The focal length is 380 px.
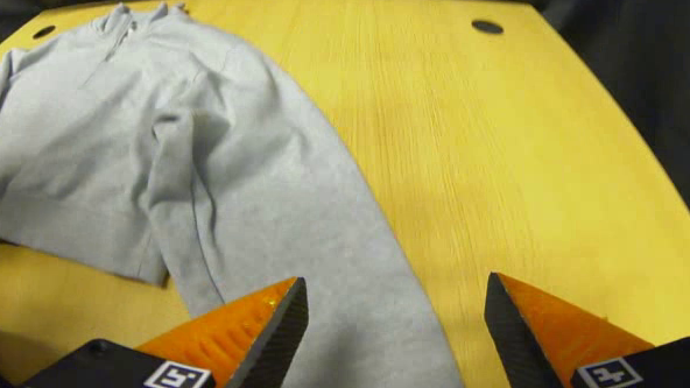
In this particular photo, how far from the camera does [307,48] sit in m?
0.46

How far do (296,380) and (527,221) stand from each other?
229 mm

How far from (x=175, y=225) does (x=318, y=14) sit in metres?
0.45

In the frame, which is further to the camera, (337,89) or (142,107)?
(337,89)

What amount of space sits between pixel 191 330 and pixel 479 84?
428mm

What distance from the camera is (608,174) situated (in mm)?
325

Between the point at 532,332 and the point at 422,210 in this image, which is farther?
the point at 422,210

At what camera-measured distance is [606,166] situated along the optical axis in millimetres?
333

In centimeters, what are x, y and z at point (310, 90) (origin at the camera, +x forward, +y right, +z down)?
(39.8, -4.0, -12.8)

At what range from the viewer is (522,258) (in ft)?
0.89

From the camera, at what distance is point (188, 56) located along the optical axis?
0.41 meters

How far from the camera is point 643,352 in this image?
0.07 m

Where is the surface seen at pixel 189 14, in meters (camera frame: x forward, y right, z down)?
(0.546, -0.285, -0.335)

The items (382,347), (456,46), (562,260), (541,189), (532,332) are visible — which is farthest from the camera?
(456,46)

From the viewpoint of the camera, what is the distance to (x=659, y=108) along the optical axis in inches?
23.66

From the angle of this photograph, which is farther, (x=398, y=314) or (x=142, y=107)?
(x=142, y=107)

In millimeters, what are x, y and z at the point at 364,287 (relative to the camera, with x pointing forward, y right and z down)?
(260, 12, 76)

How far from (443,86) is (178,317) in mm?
381

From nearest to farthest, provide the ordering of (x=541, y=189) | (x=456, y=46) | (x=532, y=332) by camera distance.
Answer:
(x=532, y=332) → (x=541, y=189) → (x=456, y=46)

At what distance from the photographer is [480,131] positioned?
0.36 meters

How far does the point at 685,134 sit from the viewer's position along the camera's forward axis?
53.9 centimetres

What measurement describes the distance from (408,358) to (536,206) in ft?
0.61

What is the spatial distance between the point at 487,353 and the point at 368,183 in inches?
7.18
